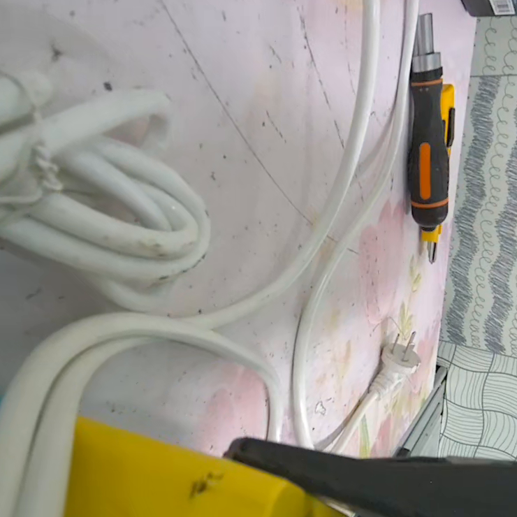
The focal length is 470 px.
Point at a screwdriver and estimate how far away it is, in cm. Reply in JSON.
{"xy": [430, 95], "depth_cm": 36.9}
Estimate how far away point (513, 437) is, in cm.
69.7
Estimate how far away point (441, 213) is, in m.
0.41
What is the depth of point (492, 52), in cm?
61.4
